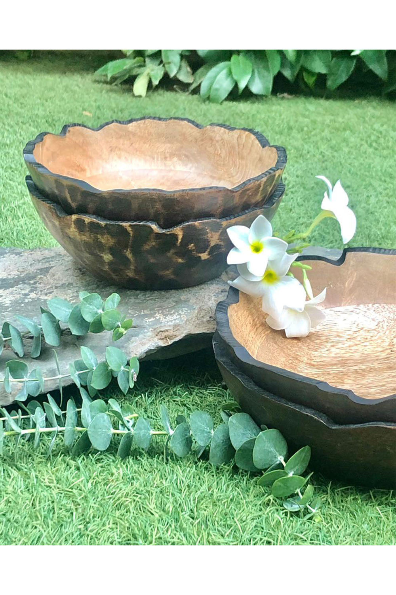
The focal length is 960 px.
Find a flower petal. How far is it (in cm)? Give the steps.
Pixel: (248, 286)
Edges: (228, 281), (263, 291)
Apparent size = √((263 − 228)² + (291 − 281)²) = 36 px
Physical size ≈ 2.9 cm
Depth = focal length × physical size / apparent size = 960 × 2.9 / 36 = 77.3 cm
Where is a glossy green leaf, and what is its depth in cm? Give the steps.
Pixel: (269, 448)
Edges: (258, 467), (278, 430)
Apparent size = √((278 − 258)² + (467 − 430)²) = 42 px
Physical size ≈ 3.0 cm
Depth = focal length × physical size / apparent size = 960 × 3.0 / 42 = 68.6 cm
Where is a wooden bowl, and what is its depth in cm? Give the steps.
Pixel: (155, 169)
Edges: (28, 167), (281, 171)
Apparent size = √((281 − 28)² + (171 − 167)²) = 253 px
Physical size ≈ 24.9 cm
Depth = focal length × physical size / apparent size = 960 × 24.9 / 253 = 94.5 cm
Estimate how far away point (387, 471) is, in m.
0.655
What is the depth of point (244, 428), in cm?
68.9
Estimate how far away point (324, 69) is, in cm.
108.8
